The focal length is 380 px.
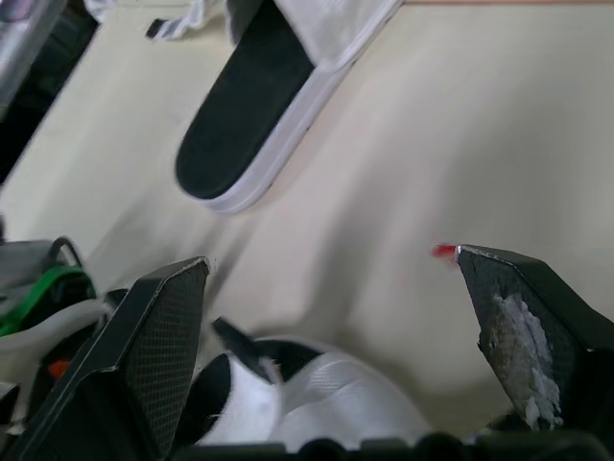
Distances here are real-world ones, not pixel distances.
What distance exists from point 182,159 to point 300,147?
3.35 inches

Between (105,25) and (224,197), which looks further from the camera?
(105,25)

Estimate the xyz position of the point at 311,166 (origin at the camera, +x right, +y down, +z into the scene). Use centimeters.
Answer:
(0.3, -3.9, 22.7)

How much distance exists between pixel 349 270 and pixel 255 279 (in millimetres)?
62

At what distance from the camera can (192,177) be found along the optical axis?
0.820 ft

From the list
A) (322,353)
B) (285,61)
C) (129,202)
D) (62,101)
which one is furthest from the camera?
(62,101)

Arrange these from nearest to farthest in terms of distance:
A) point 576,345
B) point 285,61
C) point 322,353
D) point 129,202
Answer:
point 576,345 → point 322,353 → point 285,61 → point 129,202

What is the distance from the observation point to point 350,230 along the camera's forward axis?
19.8cm

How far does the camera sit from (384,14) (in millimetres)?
222

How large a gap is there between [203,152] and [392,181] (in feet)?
0.420

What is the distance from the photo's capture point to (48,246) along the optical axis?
0.240 metres

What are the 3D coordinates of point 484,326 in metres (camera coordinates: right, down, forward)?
(0.043, 0.022, 0.088)

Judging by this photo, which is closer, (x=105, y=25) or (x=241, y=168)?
(x=241, y=168)

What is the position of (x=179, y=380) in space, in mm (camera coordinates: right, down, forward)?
(-26, 31, 79)

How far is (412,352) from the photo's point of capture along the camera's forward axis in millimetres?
159

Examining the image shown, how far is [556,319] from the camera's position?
0.208 feet

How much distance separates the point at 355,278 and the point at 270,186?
0.286 feet

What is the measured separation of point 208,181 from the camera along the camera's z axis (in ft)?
0.789

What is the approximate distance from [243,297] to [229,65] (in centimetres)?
15.7

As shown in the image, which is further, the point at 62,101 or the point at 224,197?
the point at 62,101

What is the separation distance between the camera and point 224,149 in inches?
9.40

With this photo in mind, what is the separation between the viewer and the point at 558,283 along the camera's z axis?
70 millimetres

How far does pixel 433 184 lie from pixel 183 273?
0.443ft
